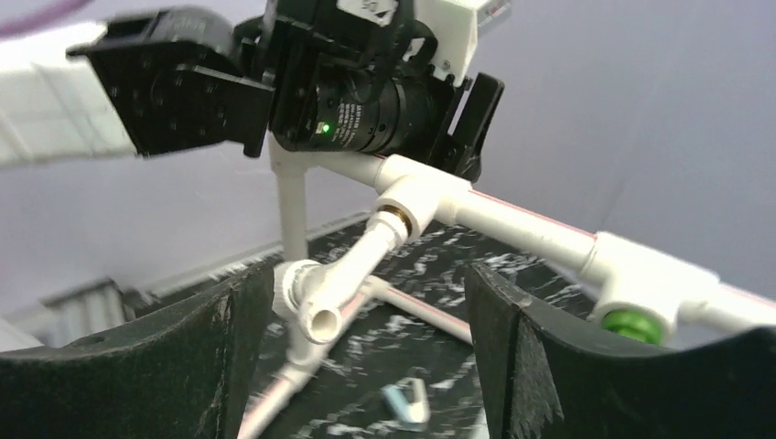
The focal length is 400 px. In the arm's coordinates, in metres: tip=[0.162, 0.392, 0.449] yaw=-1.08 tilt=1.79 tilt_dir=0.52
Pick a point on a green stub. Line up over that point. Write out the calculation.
Green stub: at (629, 323)
Where the gripper would land: below the picture
Offset right in the picture ≈ 0.136 m
Offset up in the picture ≈ 0.019 m
Picture right, in the arm's axes = (cos(yaw), sin(yaw)) = (cos(-1.08), sin(-1.08)) = (0.471, -0.882)
Picture up, in the arm's axes = (-sin(yaw), cos(yaw)) = (0.882, 0.471)
Move = offset right × picture right + offset up × picture up = 0.136 × (0.471, -0.882) + 0.019 × (0.882, 0.471) = (0.081, -0.111) m
Goal = tip + move = (0.162, 0.392) + (0.081, -0.111) = (0.243, 0.281) m
Distance to move = √(0.081² + (-0.111)²) = 0.137 m
Lined up before the move (within 0.02 m)? 0.137 ≥ 0.02, so no
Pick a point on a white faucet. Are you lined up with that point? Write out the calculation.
White faucet: at (319, 306)
Where the gripper would land: below the picture
Offset right in the picture ≈ -0.021 m
Offset up in the picture ≈ 0.031 m
Picture right, in the arm's axes = (cos(yaw), sin(yaw)) = (cos(-1.08), sin(-1.08)) = (0.471, -0.882)
Picture up, in the arm's axes = (-sin(yaw), cos(yaw)) = (0.882, 0.471)
Move = offset right × picture right + offset up × picture up = -0.021 × (0.471, -0.882) + 0.031 × (0.882, 0.471) = (0.017, 0.033) m
Goal = tip + move = (0.162, 0.392) + (0.017, 0.033) = (0.179, 0.425) m
Distance to move = √(0.017² + 0.033²) = 0.037 m
Lined up (within 0.02 m)? 0.037 ≥ 0.02, so no
